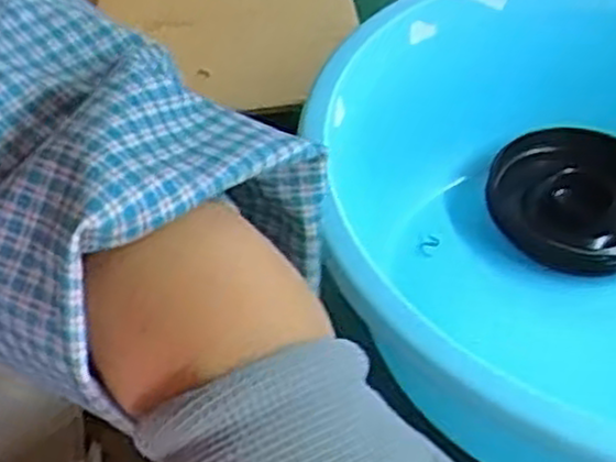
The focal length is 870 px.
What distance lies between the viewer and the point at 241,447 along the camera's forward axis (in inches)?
7.76

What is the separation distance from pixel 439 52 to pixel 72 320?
17.38 inches

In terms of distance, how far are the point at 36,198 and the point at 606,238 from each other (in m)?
0.467

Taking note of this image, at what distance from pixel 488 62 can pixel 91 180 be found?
45.8cm

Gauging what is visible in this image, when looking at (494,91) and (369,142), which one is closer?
(369,142)

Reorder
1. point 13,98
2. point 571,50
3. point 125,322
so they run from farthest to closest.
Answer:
1. point 571,50
2. point 13,98
3. point 125,322

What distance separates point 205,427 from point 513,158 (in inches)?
19.18

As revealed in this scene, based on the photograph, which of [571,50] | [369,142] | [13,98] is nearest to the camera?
[13,98]

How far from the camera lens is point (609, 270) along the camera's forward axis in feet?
1.908

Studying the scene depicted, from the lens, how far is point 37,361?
0.224m

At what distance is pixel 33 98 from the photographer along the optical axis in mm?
250

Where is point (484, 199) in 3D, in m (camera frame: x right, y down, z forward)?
(0.129, -0.023, 0.637)

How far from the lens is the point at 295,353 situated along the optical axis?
0.213 metres

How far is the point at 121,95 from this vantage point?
0.769 feet

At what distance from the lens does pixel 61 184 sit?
21.7 centimetres

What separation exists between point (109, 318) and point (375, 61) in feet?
1.163

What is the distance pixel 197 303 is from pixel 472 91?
0.443 metres

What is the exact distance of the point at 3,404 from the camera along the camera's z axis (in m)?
0.533

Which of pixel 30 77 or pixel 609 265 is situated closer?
pixel 30 77

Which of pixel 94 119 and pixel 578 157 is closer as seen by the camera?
pixel 94 119

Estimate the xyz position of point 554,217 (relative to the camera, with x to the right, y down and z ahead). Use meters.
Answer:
(0.174, -0.010, 0.616)

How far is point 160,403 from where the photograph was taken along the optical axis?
21.2 cm

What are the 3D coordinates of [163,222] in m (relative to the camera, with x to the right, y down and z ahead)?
(-0.037, -0.002, 0.223)
